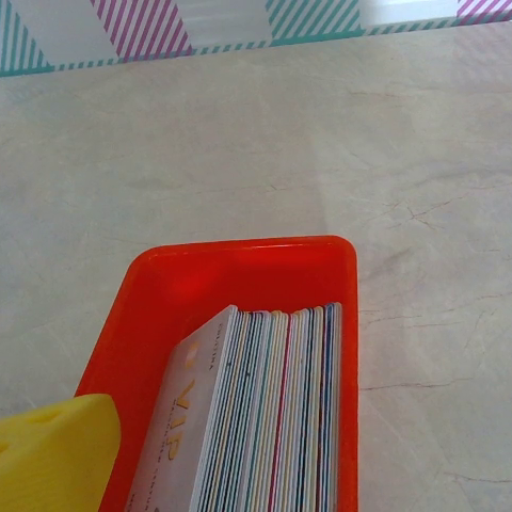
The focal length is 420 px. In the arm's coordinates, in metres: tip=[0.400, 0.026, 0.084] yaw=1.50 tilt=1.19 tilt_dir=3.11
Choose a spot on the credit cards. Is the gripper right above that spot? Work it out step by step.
Credit cards: at (265, 416)
Where the gripper would land: (337, 457)
Offset right in the image ≈ -0.022 m
Offset up in the image ≈ 0.012 m
Image right, in the arm's axes = (cos(yaw), sin(yaw)) = (cos(1.50), sin(1.50)) = (0.071, 0.997)
Image up, in the arm's axes = (-sin(yaw), cos(yaw)) = (-0.997, 0.071)
Move = offset right × image right + offset up × image up = -0.022 × (0.071, 0.997) + 0.012 × (-0.997, 0.071) = (-0.014, -0.021) m
New position = tip + move = (0.400, 0.026) + (-0.014, -0.021) = (0.386, 0.005) m
Distance to move = √((-0.014)² + (-0.021)²) = 0.025 m
Lined up (within 0.02 m)? 0.025 ≥ 0.02, so no
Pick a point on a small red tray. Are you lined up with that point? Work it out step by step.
Small red tray: at (243, 252)
Where the gripper would land: (337, 457)
Offset right in the image ≈ -0.036 m
Offset up in the image ≈ 0.081 m
Image right, in the arm's axes = (cos(yaw), sin(yaw)) = (cos(1.50), sin(1.50)) = (0.071, 0.997)
Image up, in the arm's axes = (-sin(yaw), cos(yaw)) = (-0.997, 0.071)
Move = offset right × image right + offset up × image up = -0.036 × (0.071, 0.997) + 0.081 × (-0.997, 0.071) = (-0.083, -0.030) m
New position = tip + move = (0.400, 0.026) + (-0.083, -0.030) = (0.317, -0.004) m
Distance to move = √((-0.083)² + (-0.030)²) = 0.088 m
Lined up (within 0.02 m)? 0.088 ≥ 0.02, so no
